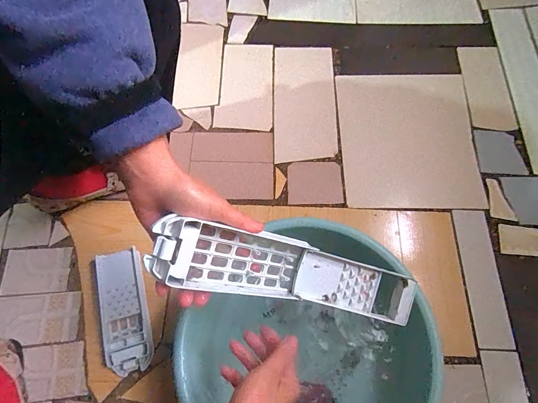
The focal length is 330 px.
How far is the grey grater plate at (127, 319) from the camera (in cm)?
53.4
